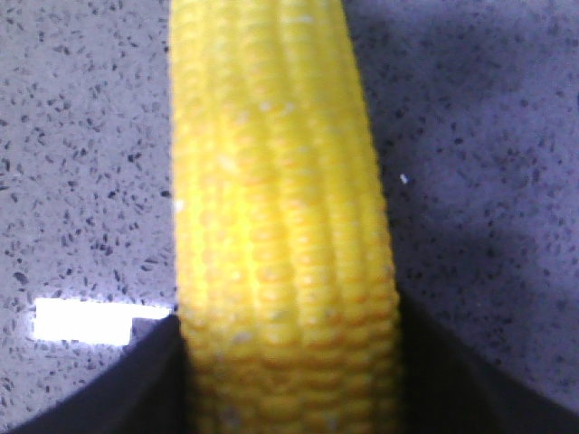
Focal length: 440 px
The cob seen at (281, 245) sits 3.1 inches from the camera.
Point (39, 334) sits 5.2 inches from the camera.
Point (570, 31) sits 5.2 inches from the camera.
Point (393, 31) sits 5.2 inches from the camera.
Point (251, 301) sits 3.1 inches from the camera.
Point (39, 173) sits 5.2 inches from the camera.
